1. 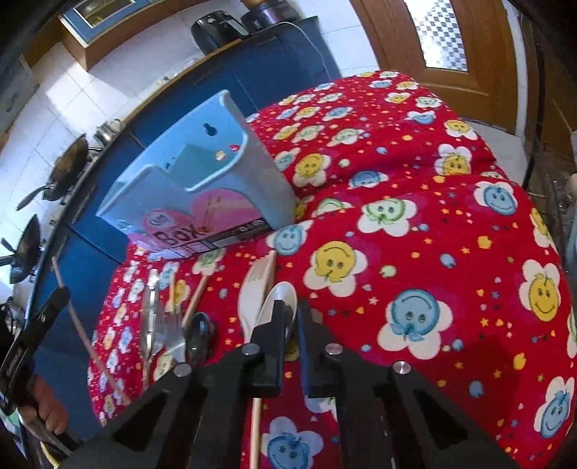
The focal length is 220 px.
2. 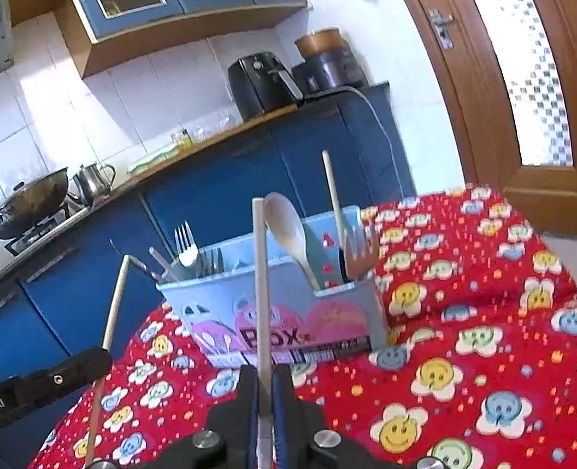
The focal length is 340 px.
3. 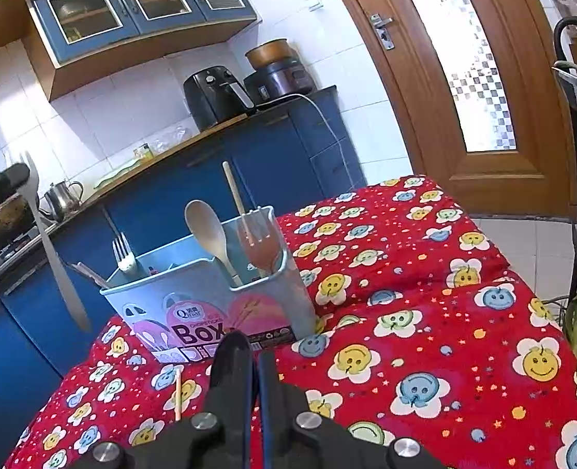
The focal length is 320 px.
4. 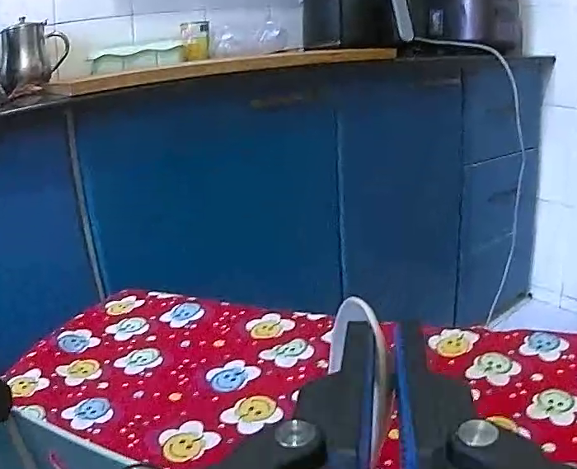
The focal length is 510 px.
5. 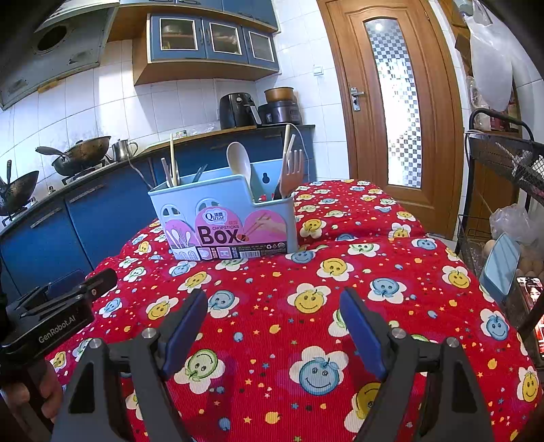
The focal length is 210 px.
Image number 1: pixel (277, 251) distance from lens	167 millimetres
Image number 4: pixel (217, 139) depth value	780 millimetres
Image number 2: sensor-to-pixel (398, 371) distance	234 millimetres
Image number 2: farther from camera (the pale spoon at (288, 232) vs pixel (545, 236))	pixel (545, 236)
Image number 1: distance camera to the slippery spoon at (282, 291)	132 millimetres
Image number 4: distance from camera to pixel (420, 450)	77 millimetres
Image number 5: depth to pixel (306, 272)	215 millimetres
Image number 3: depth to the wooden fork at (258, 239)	220 millimetres
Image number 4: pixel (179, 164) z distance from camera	757 millimetres
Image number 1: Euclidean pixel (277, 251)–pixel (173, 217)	92 millimetres
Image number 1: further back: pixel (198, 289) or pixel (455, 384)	pixel (198, 289)
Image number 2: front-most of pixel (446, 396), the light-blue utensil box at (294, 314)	pixel (446, 396)
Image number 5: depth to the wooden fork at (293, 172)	199 millimetres
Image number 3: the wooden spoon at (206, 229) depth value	289 millimetres
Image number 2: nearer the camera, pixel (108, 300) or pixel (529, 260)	pixel (529, 260)
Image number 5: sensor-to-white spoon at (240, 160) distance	259 millimetres
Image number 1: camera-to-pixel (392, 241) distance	125 millimetres
